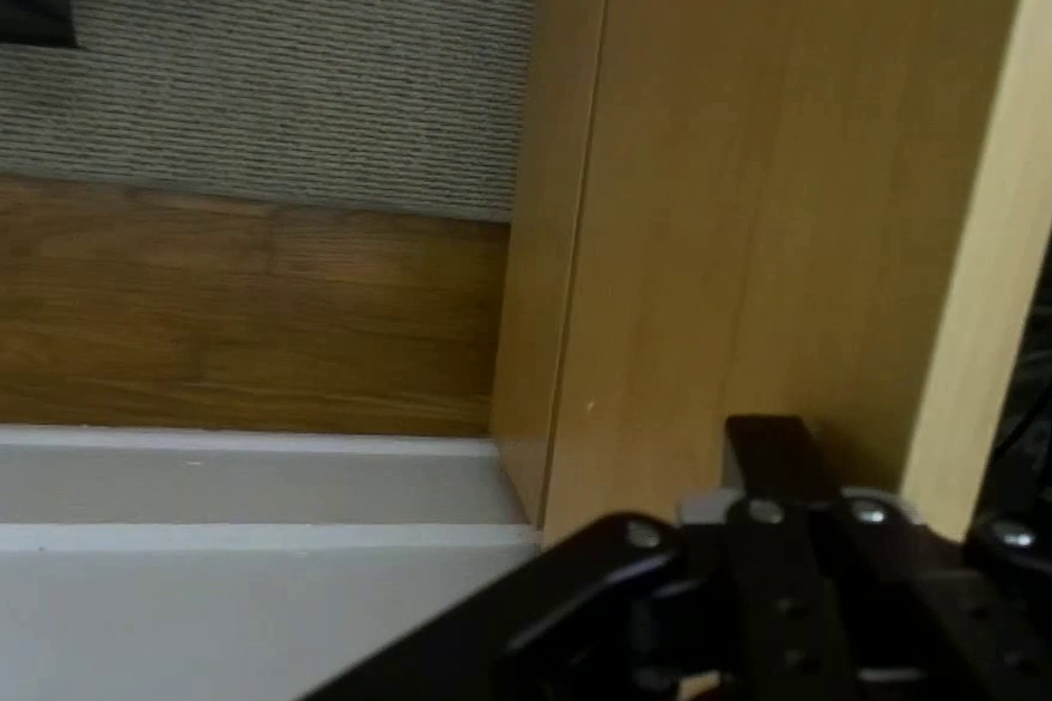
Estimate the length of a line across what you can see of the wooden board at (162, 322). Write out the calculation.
Physical span ≈ 20.3 cm
Endpoints: (159, 425), (167, 194)
Span in the image = √((167 - 159)² + (425 - 194)²) = 231 px
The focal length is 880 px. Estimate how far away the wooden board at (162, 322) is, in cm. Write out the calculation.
Distance from the camera = focal length × physical span / span in the image = 880 × 20.3 / 231 = 77.3 cm
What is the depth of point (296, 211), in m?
0.76
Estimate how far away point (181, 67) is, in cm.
69.5
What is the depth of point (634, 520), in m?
0.12
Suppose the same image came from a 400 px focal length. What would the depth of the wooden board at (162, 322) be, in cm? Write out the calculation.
Distance from the camera = focal length × physical span / span in the image = 400 × 20.3 / 231 = 35.2 cm
